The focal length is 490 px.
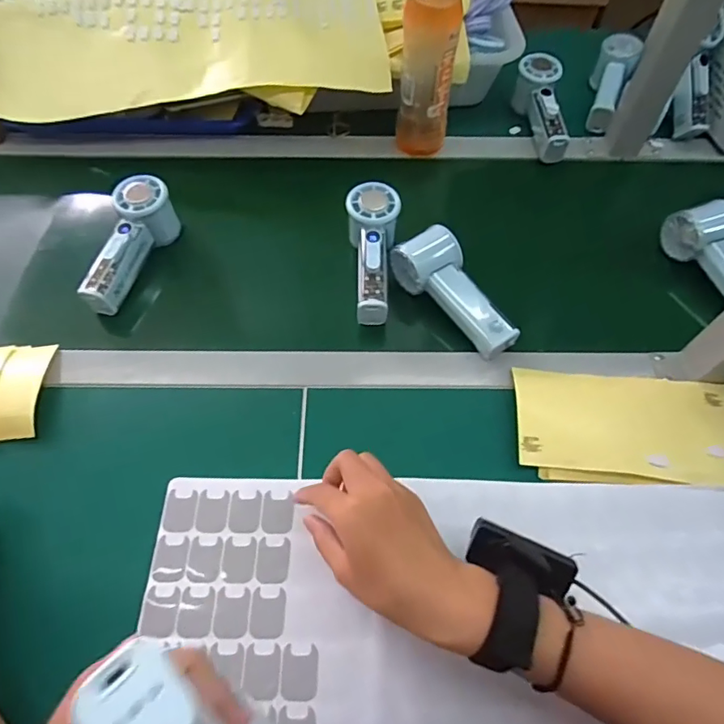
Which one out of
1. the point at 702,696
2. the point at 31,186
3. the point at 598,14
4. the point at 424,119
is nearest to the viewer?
the point at 702,696

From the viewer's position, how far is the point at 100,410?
494 millimetres

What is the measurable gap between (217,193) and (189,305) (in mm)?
180

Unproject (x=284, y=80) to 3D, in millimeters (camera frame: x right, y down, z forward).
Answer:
(-90, -329, 576)

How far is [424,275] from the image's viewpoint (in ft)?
1.659

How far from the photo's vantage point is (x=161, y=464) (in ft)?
1.711

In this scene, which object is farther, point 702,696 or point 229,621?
point 229,621

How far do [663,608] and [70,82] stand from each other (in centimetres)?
83.4

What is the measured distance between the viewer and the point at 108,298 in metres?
0.502

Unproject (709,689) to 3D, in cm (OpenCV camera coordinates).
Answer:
(19.7, 18.6, 28.0)

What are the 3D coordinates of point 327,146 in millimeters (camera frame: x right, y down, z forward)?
(-48, -298, 682)

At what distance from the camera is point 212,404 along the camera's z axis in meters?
0.547

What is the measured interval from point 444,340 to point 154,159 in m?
0.478

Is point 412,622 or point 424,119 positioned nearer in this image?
point 412,622

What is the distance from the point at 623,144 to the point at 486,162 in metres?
0.172

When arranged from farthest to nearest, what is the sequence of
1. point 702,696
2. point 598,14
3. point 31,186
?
point 598,14
point 31,186
point 702,696

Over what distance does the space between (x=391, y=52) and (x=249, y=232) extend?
1.035 feet

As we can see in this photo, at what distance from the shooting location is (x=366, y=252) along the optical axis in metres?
0.516

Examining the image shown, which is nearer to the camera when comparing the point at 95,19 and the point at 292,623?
the point at 292,623

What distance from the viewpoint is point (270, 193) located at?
2.398 feet

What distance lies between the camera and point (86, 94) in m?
0.602

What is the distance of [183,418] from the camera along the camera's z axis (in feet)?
1.756

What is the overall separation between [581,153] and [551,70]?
4.48 inches
